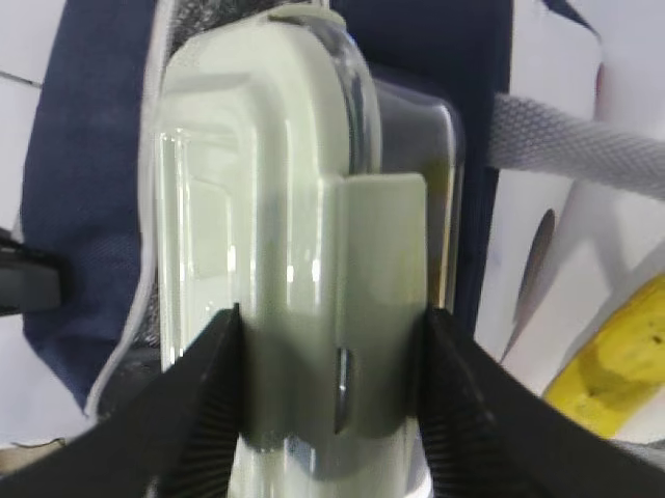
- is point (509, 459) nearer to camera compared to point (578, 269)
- yes
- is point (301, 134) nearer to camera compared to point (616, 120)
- yes
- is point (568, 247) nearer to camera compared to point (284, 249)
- no
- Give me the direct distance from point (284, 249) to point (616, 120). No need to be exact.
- 9 inches
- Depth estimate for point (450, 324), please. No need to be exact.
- 4 inches
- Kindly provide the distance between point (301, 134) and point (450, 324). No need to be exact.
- 2 inches
